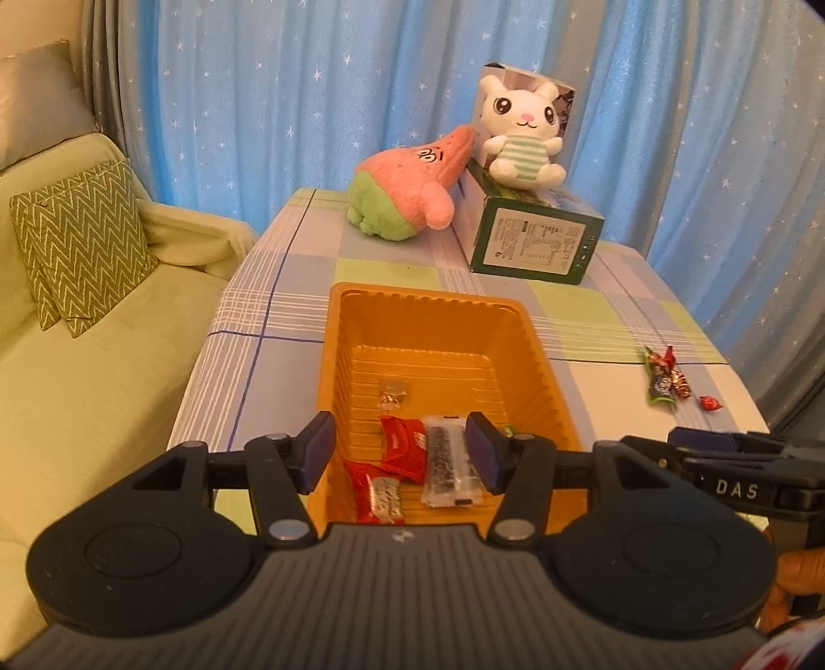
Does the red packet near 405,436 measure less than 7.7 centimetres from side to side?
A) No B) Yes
B)
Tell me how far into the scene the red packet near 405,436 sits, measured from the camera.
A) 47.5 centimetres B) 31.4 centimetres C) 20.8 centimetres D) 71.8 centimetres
B)
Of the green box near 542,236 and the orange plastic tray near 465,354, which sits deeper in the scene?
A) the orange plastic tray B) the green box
B)
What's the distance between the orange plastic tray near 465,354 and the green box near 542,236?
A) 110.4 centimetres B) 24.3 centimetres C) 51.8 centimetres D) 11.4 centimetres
B)
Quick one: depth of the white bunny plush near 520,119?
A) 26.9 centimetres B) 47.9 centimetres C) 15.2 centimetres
B)
